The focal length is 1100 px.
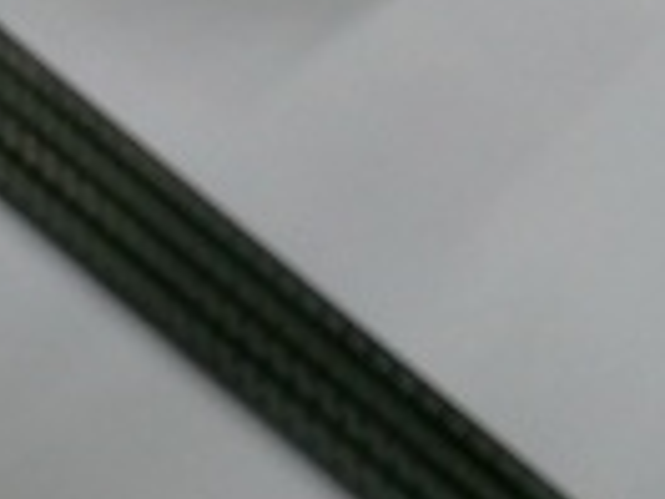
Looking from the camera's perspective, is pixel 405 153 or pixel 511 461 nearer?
pixel 511 461

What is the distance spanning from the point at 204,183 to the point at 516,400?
65mm

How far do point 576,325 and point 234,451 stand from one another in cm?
6.4

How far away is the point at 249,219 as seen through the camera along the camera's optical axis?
0.639 feet

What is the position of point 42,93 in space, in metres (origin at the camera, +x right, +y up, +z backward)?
(-0.053, 0.029, -0.194)

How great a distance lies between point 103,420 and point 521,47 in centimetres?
11.3

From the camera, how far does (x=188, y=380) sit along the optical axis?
17.7 cm

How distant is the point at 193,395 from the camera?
176mm

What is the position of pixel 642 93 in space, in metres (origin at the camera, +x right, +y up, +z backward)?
(0.058, 0.030, -0.226)

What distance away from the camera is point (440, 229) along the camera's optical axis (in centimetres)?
20.2

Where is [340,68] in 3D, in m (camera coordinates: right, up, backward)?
(0.001, 0.035, -0.216)

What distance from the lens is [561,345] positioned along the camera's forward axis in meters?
0.19

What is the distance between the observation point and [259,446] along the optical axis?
6.87 inches

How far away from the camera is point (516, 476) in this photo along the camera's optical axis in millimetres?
177

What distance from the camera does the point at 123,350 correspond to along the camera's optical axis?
6.99 inches

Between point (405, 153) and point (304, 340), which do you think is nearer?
point (304, 340)

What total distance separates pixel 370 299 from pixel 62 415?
5.6 cm

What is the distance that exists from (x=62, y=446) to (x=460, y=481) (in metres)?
0.06

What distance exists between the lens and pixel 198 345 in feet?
0.58
